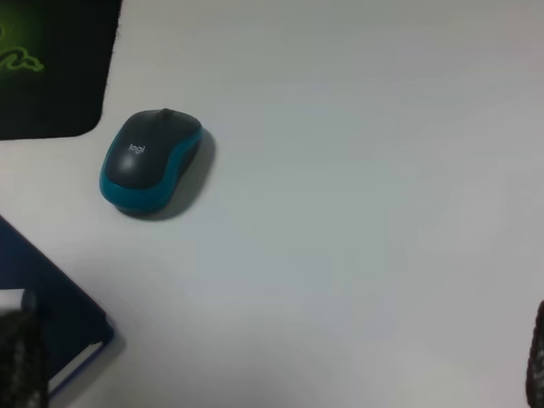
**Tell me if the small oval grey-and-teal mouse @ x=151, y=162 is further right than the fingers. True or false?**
false

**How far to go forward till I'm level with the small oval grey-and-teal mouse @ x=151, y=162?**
307 mm

